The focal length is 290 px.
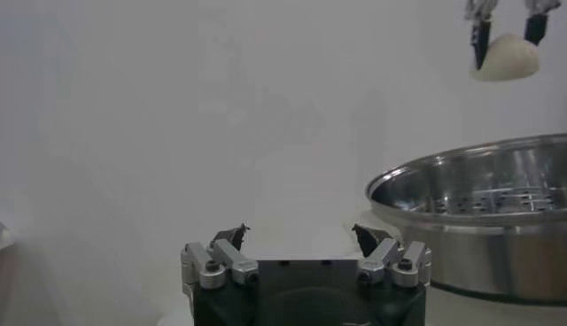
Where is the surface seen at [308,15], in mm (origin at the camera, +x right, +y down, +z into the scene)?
(50, -311, 607)

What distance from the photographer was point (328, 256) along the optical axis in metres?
0.682

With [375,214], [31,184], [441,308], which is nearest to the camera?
[441,308]

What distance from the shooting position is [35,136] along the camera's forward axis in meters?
0.560

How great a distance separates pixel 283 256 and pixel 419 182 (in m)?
0.358

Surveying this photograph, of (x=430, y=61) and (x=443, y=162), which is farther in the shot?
(x=430, y=61)

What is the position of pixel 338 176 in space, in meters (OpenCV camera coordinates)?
(0.122, 0.028, 0.659)

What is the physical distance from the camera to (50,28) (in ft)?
1.783

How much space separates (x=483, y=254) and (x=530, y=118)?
0.672m

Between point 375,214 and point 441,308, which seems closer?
point 441,308

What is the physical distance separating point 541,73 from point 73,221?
1113 mm

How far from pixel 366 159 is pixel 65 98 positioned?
0.632 meters

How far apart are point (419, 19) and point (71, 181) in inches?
31.89

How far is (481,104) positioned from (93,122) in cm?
85.6

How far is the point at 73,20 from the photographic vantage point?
54.8 cm

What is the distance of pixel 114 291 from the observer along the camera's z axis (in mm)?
621

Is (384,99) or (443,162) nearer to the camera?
(443,162)

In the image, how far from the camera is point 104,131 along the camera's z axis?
0.578 m

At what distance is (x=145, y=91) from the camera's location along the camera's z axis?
58.1 cm

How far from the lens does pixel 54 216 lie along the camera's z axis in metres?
0.583

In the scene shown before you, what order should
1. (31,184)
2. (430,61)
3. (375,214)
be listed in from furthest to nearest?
1. (430,61)
2. (31,184)
3. (375,214)

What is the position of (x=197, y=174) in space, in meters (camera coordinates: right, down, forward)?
(-0.185, 0.021, 0.615)

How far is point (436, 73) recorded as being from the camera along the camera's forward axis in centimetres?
66.0
